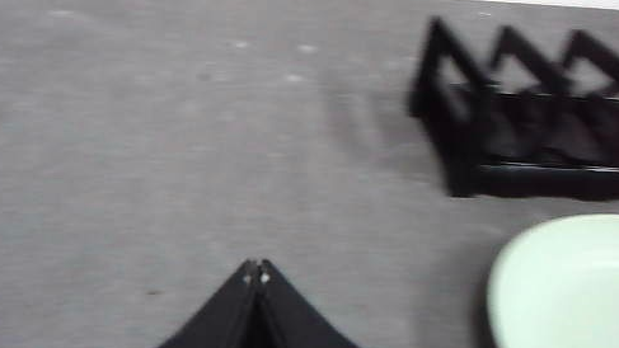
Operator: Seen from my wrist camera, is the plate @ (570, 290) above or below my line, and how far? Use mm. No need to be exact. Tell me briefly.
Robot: Target offset 93 millimeters down.
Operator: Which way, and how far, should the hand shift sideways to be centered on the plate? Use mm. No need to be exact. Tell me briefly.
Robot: Maybe 160 millimeters to the right.
